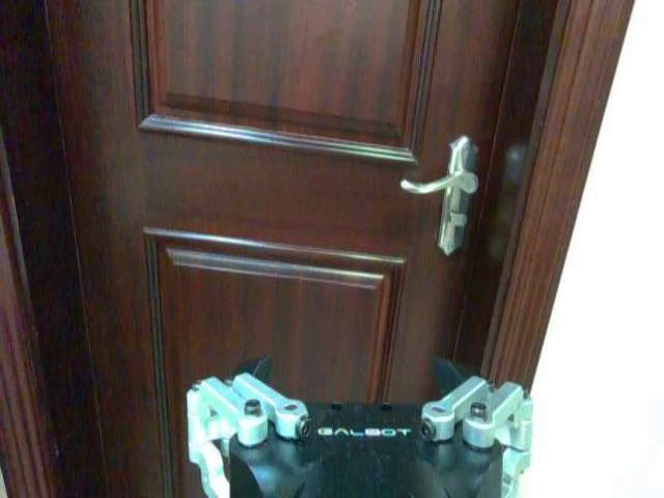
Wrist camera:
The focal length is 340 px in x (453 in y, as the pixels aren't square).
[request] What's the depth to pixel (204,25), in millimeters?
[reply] 467 millimeters
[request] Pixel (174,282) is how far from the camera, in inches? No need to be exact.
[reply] 22 inches
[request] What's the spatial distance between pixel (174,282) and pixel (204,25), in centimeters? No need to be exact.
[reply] 30 centimeters
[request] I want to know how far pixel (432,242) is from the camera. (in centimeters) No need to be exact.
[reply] 55 centimeters
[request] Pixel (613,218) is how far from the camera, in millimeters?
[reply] 441 millimeters
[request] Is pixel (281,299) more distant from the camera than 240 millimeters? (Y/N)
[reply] Y
